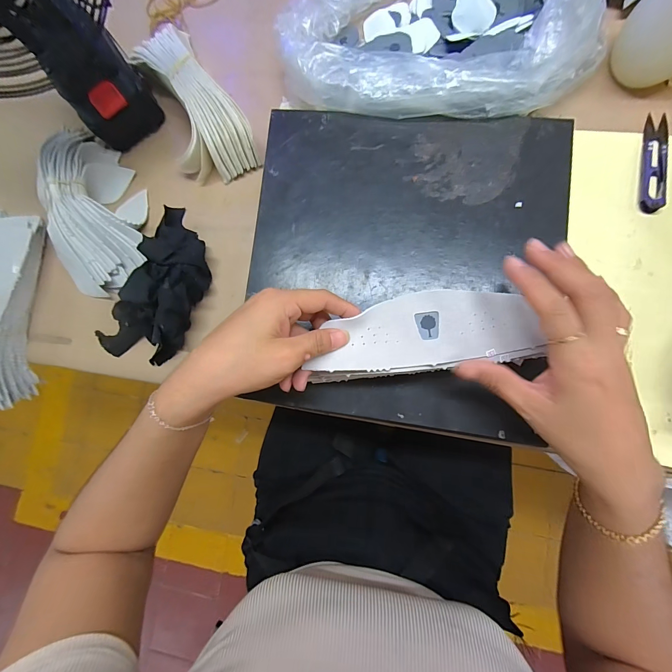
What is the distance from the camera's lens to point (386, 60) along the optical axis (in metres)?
0.305

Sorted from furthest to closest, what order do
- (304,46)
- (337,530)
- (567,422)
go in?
1. (337,530)
2. (304,46)
3. (567,422)

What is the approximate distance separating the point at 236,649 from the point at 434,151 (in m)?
0.425

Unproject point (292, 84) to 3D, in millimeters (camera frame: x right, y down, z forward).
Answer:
(-46, -270, 338)

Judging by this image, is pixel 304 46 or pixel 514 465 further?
pixel 514 465

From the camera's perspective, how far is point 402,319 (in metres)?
0.253

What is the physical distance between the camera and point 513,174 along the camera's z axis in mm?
299

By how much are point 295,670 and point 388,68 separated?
47.2cm

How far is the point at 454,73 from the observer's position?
0.935 ft

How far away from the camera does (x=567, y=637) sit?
28.1 centimetres

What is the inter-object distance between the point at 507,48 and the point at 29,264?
21.35 inches

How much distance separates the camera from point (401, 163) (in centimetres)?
31.4

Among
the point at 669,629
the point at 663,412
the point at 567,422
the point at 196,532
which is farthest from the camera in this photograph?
the point at 196,532

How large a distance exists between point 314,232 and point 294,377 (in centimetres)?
15.3

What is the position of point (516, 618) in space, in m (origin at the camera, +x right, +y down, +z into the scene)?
(0.220, 0.346, 0.384)

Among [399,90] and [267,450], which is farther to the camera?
[267,450]

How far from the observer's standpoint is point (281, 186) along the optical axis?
12.92 inches

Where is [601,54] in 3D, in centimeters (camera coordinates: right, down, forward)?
(26.1, -27.7, 30.9)

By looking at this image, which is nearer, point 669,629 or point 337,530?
point 669,629

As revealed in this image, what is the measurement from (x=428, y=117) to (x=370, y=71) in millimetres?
71

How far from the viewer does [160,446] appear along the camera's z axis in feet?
0.732

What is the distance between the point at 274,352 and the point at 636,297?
0.337m

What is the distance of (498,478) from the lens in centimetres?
46.8
